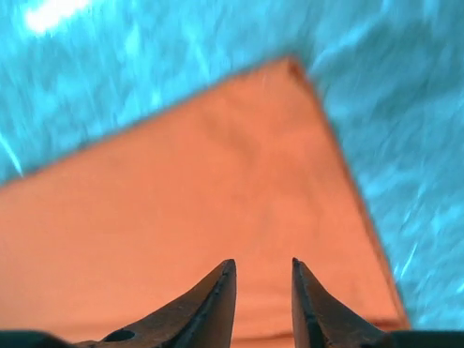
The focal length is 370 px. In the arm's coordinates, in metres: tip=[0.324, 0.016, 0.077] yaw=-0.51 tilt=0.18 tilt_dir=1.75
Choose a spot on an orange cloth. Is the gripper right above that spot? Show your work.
Orange cloth: at (85, 244)
Spot straight below the gripper: (280, 174)
Error right in the image ≈ -0.136 m
Error up in the image ≈ -0.066 m
Image right, in the arm's axes = (cos(yaw), sin(yaw)) = (cos(-0.51), sin(-0.51)) = (0.873, -0.488)
Image up, in the arm's axes = (-sin(yaw), cos(yaw)) = (0.488, 0.873)
Move = error right * image right + error up * image up = -0.136 * (0.873, -0.488) + (-0.066) * (0.488, 0.873) = (-0.151, 0.009) m
New position = tip + move = (0.324, 0.016) + (-0.151, 0.009) = (0.173, 0.025) m
Distance to move = sqrt((-0.151)^2 + 0.009^2) = 0.151 m
Lined up (within 0.02 m)? 0.151 >= 0.02, so no
